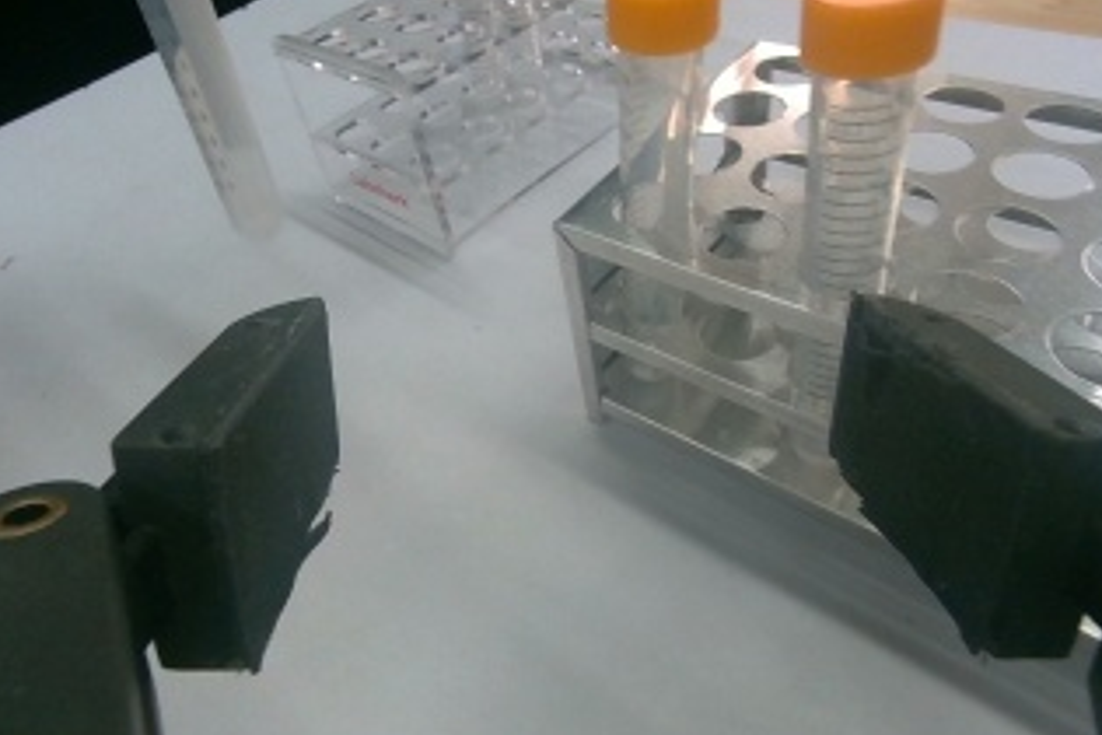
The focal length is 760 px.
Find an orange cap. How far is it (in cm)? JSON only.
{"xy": [872, 5], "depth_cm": 11.3}
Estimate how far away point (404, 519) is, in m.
0.216
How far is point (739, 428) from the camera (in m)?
0.199
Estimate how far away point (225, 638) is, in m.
0.073
